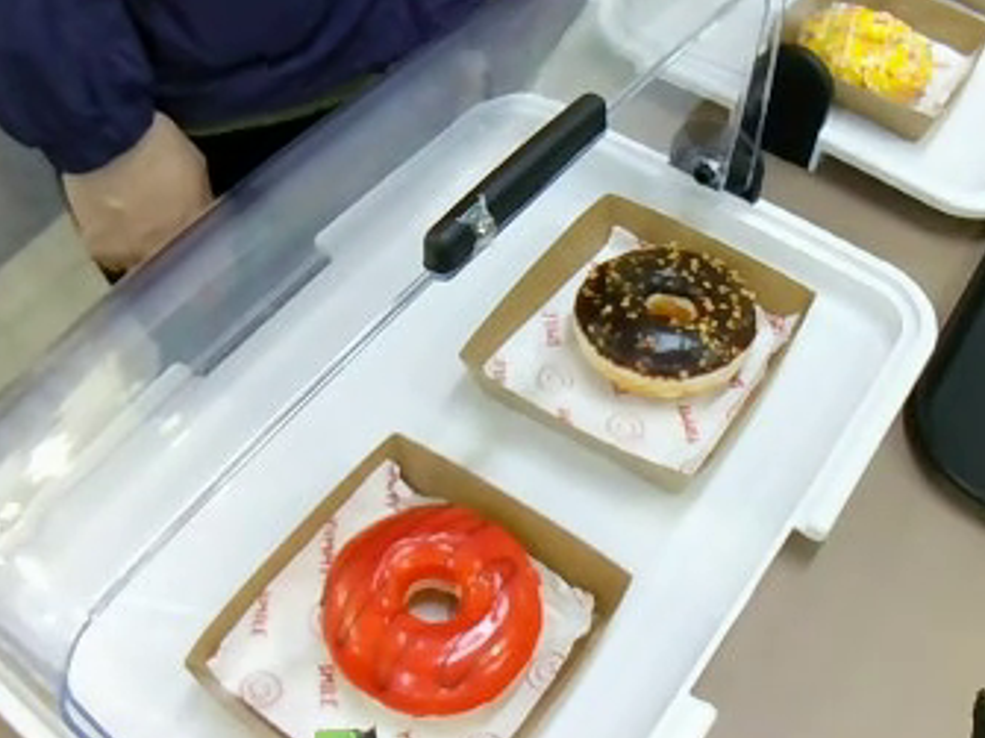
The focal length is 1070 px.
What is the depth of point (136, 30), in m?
0.59
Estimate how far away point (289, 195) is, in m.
0.34
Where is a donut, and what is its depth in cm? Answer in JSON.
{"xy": [424, 665], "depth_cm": 40.6}
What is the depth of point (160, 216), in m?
0.64
